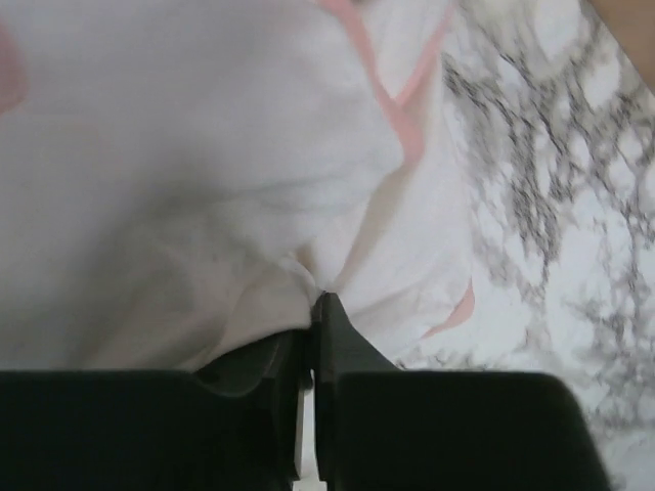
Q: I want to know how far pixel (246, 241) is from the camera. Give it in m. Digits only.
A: 0.135
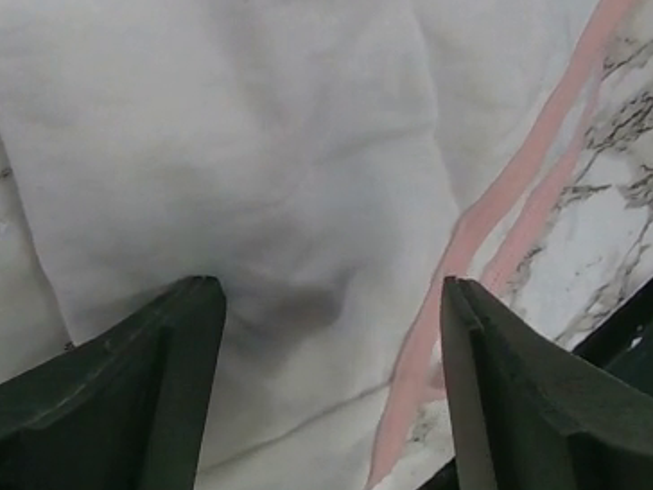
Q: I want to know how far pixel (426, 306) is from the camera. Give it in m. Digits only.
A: 0.191
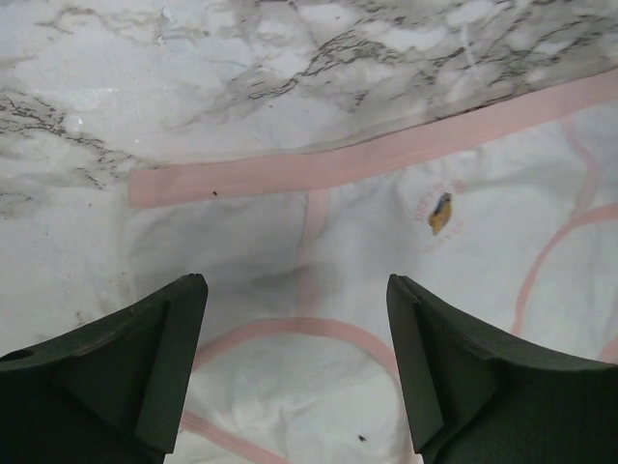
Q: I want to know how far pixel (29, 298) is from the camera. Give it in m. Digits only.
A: 0.155
